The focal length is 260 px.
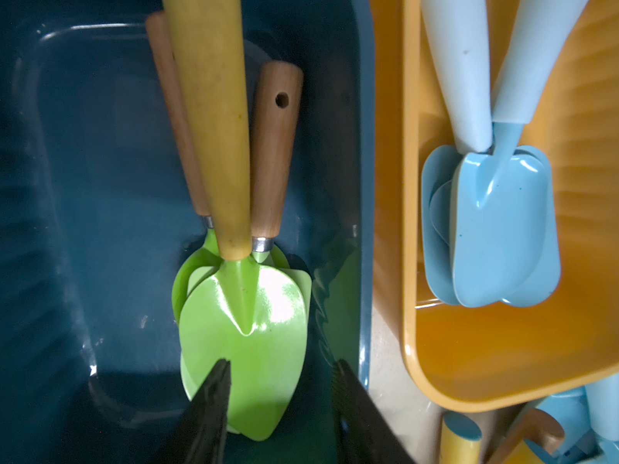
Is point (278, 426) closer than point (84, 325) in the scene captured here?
No

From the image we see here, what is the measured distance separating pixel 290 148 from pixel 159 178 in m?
0.070

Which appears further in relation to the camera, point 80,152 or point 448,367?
point 448,367

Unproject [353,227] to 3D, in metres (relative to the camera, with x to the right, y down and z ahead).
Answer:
(0.016, -0.002, 0.104)

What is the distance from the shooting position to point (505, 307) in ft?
0.625

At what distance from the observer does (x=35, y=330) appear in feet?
0.383

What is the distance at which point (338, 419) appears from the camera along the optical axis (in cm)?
9.0

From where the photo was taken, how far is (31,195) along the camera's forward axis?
4.46 inches

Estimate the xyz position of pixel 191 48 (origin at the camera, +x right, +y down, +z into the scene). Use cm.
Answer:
(-3.6, -5.3, 7.6)

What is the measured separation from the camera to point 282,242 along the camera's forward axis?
15.6cm

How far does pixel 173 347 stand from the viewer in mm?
153

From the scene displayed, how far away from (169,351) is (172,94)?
0.443 feet

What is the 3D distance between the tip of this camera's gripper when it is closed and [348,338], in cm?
3.5

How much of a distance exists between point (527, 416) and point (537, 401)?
0.077 feet

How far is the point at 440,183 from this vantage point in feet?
0.541

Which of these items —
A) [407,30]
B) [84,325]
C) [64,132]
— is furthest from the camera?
[84,325]

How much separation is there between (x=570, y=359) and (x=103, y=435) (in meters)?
0.266

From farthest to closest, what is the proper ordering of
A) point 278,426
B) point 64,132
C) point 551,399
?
1. point 551,399
2. point 278,426
3. point 64,132

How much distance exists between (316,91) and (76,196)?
0.129 m

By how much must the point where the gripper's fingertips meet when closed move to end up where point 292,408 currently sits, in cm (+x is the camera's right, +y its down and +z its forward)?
(-0.3, 5.4, 6.7)

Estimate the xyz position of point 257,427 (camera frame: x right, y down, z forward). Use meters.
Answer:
(-0.031, 0.107, 0.153)

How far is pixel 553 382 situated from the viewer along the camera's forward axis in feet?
0.475

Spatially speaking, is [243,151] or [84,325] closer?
[243,151]

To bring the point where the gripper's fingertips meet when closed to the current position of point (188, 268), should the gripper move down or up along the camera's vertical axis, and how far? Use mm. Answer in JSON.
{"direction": "up", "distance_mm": 29}

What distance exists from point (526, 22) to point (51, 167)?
233 mm

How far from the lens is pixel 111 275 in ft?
0.442

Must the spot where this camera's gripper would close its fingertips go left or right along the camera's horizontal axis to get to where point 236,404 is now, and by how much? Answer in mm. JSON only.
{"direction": "left", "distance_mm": 34}
